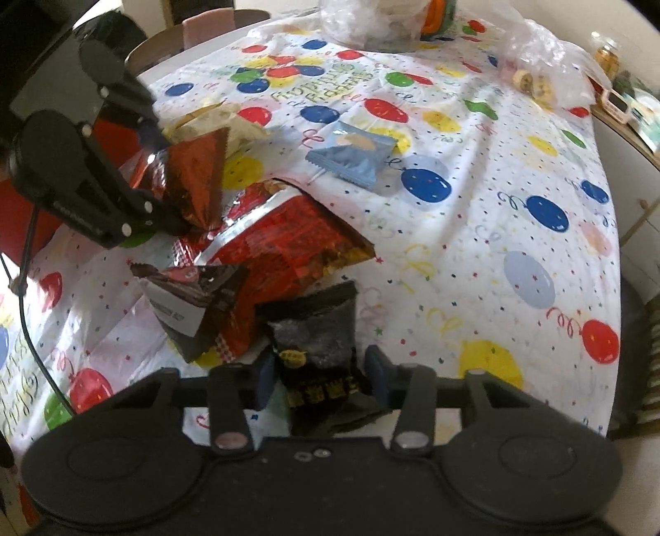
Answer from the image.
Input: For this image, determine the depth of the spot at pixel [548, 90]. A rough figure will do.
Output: Around 13 inches.
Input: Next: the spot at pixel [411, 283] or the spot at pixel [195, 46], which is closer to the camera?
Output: The closer one is the spot at pixel [411, 283].
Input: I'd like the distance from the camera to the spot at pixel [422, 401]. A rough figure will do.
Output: 3 inches, roughly.
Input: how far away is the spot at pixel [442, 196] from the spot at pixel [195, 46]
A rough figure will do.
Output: Somewhere around 25 inches.
